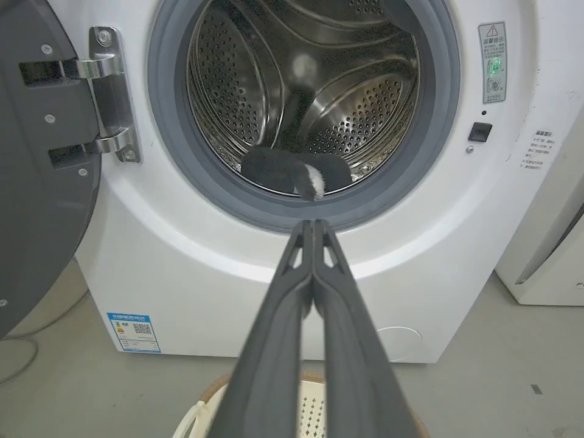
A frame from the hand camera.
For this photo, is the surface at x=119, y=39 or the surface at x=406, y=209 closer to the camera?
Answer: surface at x=119, y=39
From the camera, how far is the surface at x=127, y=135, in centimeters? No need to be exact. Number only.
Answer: 35
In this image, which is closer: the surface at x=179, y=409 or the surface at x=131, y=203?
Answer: surface at x=131, y=203
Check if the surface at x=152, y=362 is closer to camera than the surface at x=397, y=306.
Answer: No
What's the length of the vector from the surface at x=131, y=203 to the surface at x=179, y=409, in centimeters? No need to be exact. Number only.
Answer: 37
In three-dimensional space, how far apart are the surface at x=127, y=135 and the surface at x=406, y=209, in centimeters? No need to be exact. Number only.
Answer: 35
